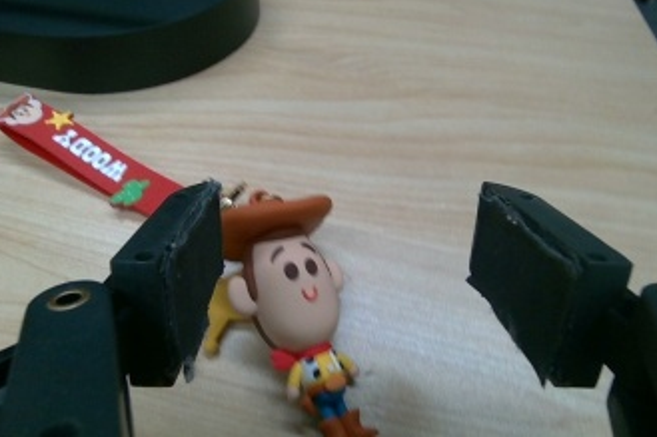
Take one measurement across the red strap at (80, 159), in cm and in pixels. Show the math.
True size ≈ 1.7 cm
Edges: (72, 173), (96, 136)
Size in the image = √((96 - 72)² + (173 - 136)²) = 44 px
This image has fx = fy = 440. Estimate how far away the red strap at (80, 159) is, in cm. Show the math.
Depth = focal length × true size / size in the image = 440 × 1.7 / 44 = 17.0 cm
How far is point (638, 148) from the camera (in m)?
0.190
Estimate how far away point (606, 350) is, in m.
0.069
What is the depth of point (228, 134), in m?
0.189
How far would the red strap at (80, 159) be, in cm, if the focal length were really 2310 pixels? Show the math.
Depth = focal length × true size / size in the image = 2310 × 1.7 / 44 = 89.2 cm
